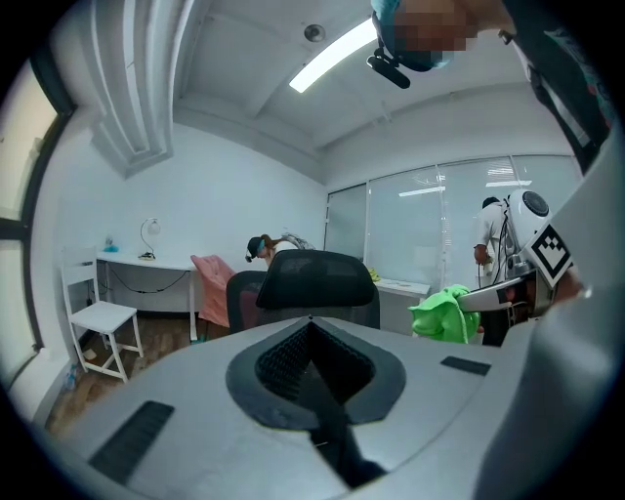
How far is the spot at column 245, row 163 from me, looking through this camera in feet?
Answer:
About 6.2 ft.
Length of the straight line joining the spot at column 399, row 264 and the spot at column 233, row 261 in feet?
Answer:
About 7.3 ft.
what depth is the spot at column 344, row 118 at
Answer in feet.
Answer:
About 6.8 ft.
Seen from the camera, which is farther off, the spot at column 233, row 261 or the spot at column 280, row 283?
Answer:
The spot at column 233, row 261.
